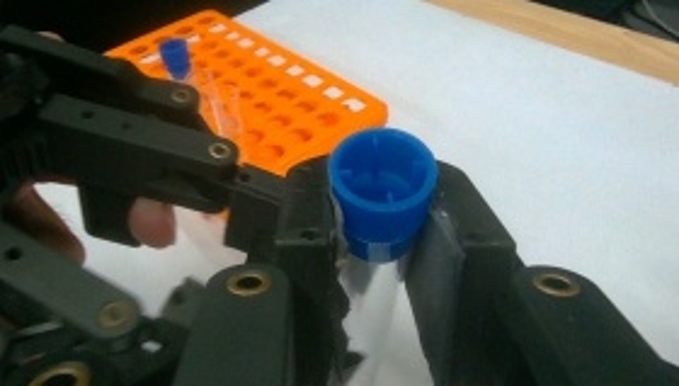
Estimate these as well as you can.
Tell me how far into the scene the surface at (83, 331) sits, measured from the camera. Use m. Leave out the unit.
0.094
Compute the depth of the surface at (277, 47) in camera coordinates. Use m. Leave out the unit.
0.417
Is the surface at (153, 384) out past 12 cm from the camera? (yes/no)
No
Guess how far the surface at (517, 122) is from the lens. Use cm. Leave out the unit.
39.1
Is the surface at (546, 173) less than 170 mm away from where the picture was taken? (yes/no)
No
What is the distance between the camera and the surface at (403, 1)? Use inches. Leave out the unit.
21.9
